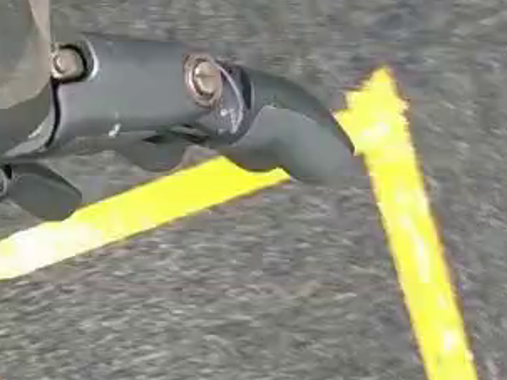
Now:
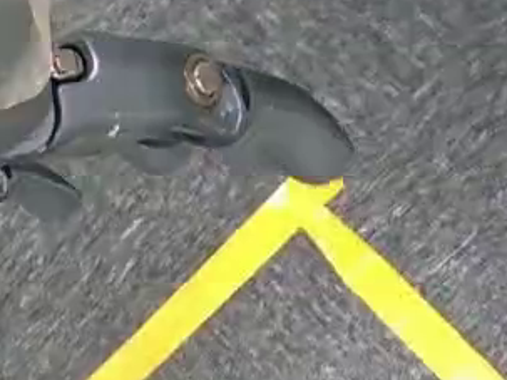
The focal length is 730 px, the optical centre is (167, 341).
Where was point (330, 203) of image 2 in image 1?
hidden
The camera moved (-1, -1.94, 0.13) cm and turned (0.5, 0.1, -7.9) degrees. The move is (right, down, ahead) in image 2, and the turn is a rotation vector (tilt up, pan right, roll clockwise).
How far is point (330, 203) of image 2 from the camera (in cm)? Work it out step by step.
Match in image 1: hidden, so can't triangulate
Depth by eye ≈ 33.0 cm
